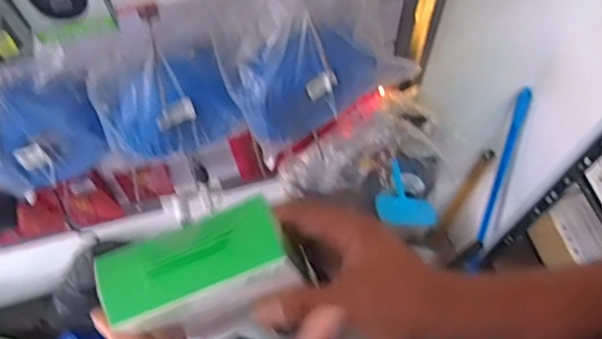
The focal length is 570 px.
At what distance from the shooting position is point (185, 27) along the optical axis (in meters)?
0.67

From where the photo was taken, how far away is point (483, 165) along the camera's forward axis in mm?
1418

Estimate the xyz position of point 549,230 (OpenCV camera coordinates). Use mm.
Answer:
(652, 161, 1486)

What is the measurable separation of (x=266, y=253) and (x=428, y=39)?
61.7 cm

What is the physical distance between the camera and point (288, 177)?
0.98 meters

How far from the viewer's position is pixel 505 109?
4.029 ft

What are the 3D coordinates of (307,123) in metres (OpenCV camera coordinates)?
(0.009, -0.064, 0.782)

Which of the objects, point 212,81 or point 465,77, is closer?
point 212,81

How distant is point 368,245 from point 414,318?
0.05m

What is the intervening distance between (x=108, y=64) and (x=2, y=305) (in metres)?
1.01

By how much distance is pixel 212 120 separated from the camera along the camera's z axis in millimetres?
752

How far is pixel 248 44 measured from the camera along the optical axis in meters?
0.68

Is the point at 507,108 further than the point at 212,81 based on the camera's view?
Yes

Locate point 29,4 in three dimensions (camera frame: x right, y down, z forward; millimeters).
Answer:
(-249, -151, 520)

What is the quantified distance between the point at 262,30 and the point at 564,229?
3.408ft

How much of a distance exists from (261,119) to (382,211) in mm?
553

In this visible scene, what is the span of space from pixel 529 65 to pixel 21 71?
2.928 ft

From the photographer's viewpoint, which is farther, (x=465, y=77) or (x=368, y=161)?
(x=465, y=77)

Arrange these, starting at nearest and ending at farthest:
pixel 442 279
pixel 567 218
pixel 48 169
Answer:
pixel 442 279 < pixel 48 169 < pixel 567 218

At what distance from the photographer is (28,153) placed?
0.70 meters

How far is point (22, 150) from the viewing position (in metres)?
0.70

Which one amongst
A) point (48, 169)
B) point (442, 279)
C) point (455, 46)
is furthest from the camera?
point (455, 46)

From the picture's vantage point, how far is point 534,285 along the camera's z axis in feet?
1.26
